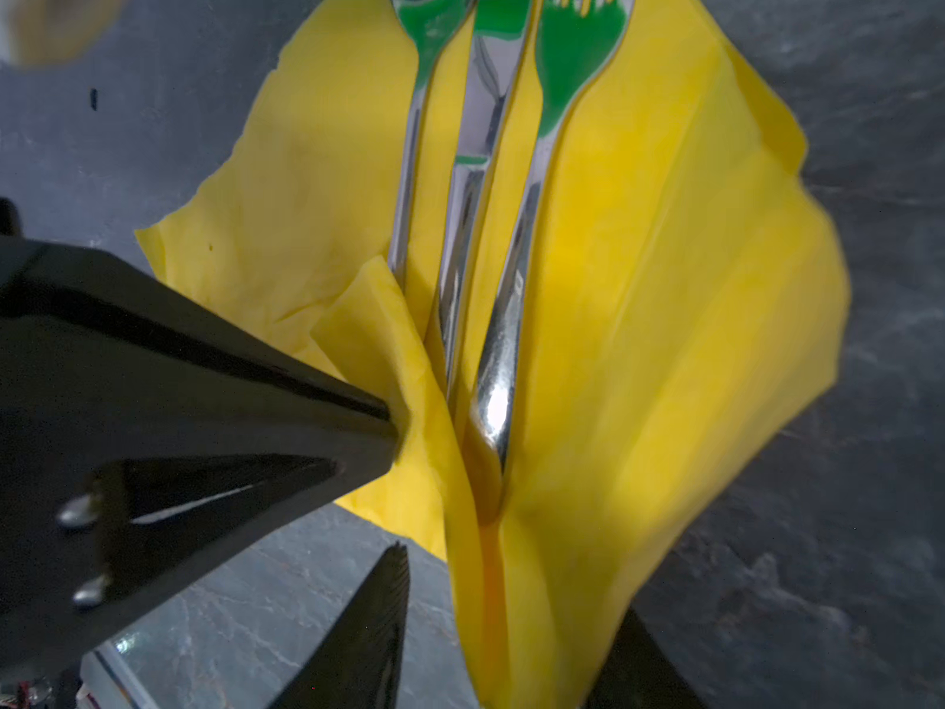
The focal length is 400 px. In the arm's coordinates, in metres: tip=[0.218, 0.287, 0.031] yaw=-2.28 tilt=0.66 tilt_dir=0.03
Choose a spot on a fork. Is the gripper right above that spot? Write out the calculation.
Fork: at (580, 28)
Going straight down, the gripper lands at: (499, 550)
Offset right in the picture ≈ 0.020 m
Offset up in the picture ≈ 0.123 m
Picture right, in the arm's axes = (cos(yaw), sin(yaw)) = (cos(-2.28), sin(-2.28)) = (-0.651, -0.759)
Picture up, in the arm's axes = (-sin(yaw), cos(yaw)) = (0.759, -0.651)
Move = offset right × picture right + offset up × picture up = 0.020 × (-0.651, -0.759) + 0.123 × (0.759, -0.651) = (0.080, -0.095) m
New position = tip + move = (0.218, 0.287) + (0.080, -0.095) = (0.298, 0.192) m
Distance to move = √(0.080² + (-0.095)²) = 0.124 m
Lined up (within 0.02 m)? 0.124 ≥ 0.02, so no
